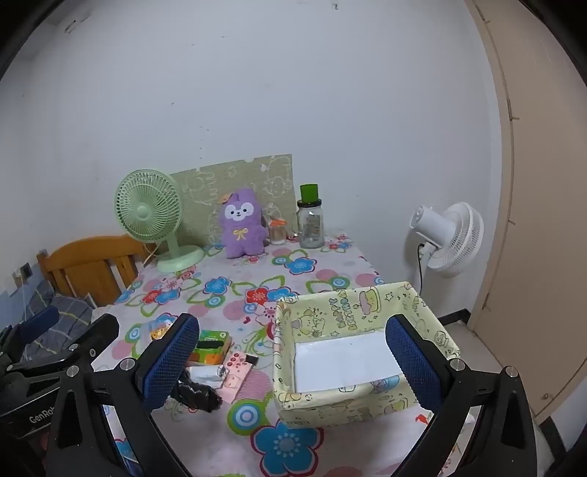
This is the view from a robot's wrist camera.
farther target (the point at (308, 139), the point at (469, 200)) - The point at (469, 200)
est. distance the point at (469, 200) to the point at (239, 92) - 42.0in
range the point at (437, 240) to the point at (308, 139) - 22.1in
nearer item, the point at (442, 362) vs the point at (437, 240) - The point at (442, 362)
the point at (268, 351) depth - 13.4in
